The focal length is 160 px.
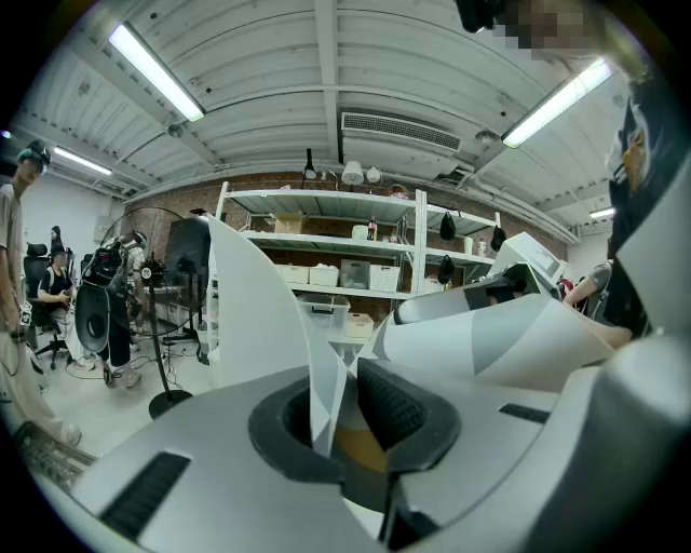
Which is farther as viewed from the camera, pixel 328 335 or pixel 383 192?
pixel 383 192

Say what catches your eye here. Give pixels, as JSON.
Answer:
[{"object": "tablecloth", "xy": [257, 314]}]

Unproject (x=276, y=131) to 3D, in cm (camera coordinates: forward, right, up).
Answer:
(162.7, -92.8, 192.0)

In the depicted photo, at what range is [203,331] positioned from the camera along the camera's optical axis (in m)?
1.47

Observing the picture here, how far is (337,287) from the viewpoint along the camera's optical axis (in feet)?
4.62

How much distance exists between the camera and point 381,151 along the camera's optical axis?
1623 millimetres

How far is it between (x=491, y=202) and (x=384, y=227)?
1905 mm

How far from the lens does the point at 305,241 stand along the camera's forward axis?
142.2 cm

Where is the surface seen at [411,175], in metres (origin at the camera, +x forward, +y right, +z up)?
(1.984, 0.896, 1.418)

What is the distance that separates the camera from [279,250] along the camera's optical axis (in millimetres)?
1969

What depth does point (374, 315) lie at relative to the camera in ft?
6.42

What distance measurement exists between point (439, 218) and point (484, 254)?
95.1 cm

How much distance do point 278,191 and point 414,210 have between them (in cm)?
136.0

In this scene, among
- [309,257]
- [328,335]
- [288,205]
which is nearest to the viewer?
[328,335]

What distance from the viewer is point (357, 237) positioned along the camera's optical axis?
162.5cm

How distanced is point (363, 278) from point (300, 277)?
1.832ft

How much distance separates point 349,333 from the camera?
1.41 metres

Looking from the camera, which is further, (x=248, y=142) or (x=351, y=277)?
(x=248, y=142)
